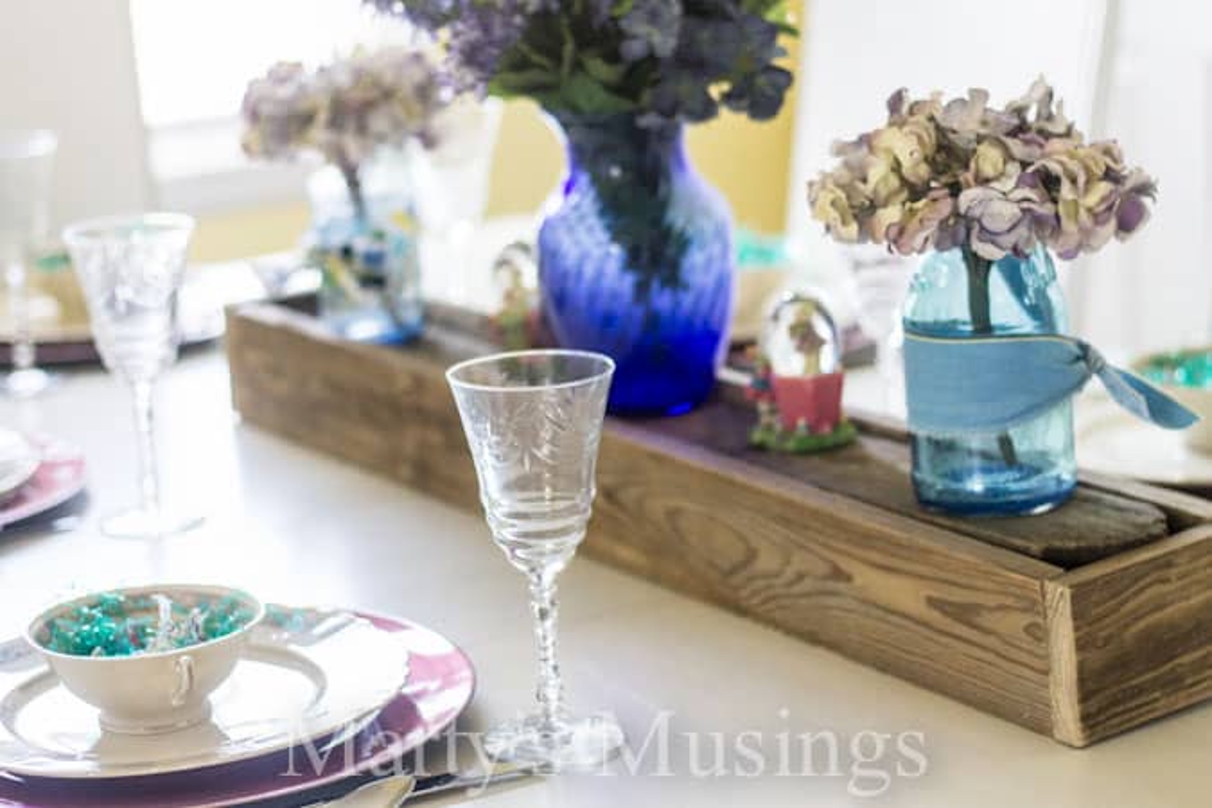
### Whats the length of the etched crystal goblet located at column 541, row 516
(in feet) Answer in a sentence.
The estimate for the length of the etched crystal goblet located at column 541, row 516 is 0.6 ft.

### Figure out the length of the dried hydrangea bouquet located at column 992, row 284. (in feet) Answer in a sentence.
In real life, the dried hydrangea bouquet located at column 992, row 284 is about 0.7 ft long.

